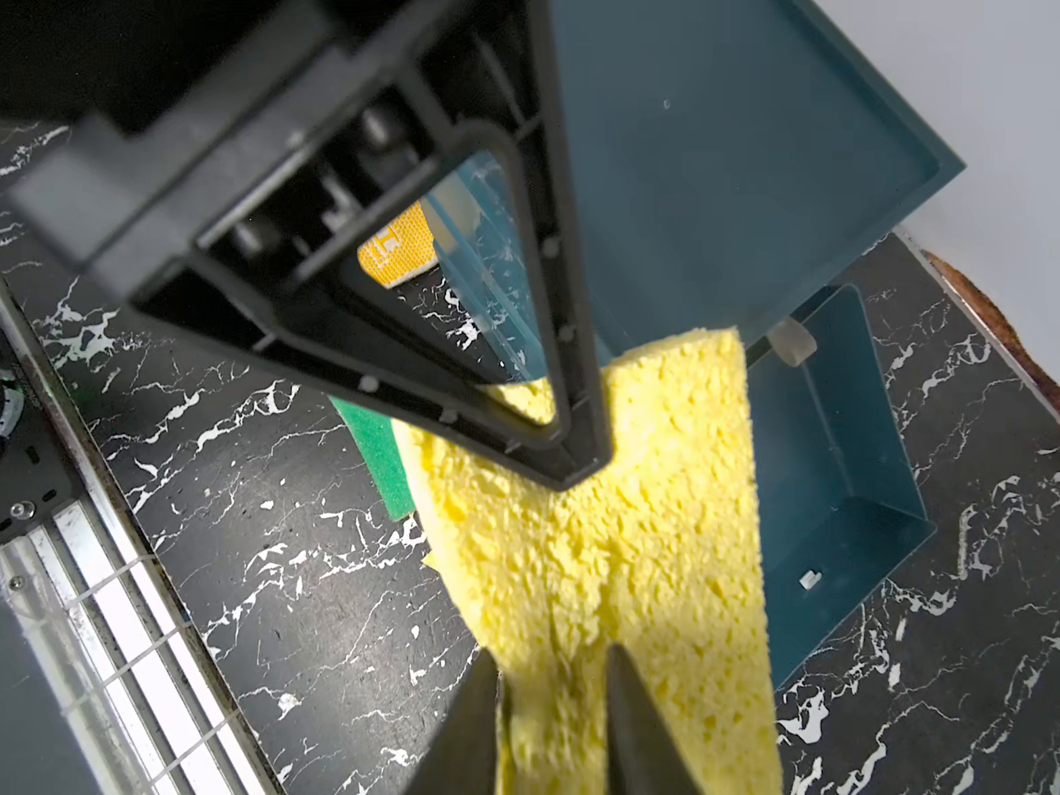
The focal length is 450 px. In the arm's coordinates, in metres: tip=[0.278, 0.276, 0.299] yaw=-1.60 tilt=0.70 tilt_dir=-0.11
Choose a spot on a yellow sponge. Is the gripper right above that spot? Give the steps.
Yellow sponge: pixel (626, 549)
Going straight down, the gripper lands at: (556, 670)
Error right in the image ≈ 0.015 m
Error up in the image ≈ 0.023 m
Image right, in the arm's axes = (cos(yaw), sin(yaw)) = (cos(-1.60), sin(-1.60)) = (-0.029, -1.000)
Image up, in the arm's axes = (-sin(yaw), cos(yaw)) = (1.000, -0.029)
Move = error right × image right + error up × image up = 0.015 × (-0.029, -1.000) + 0.023 × (1.000, -0.029) = (0.023, -0.016) m
New position = tip + move = (0.278, 0.276) + (0.023, -0.016) = (0.301, 0.260) m
Distance to move = √(0.023² + (-0.016)²) = 0.028 m
Lined up (within 0.02 m)? 0.028 ≥ 0.02, so no
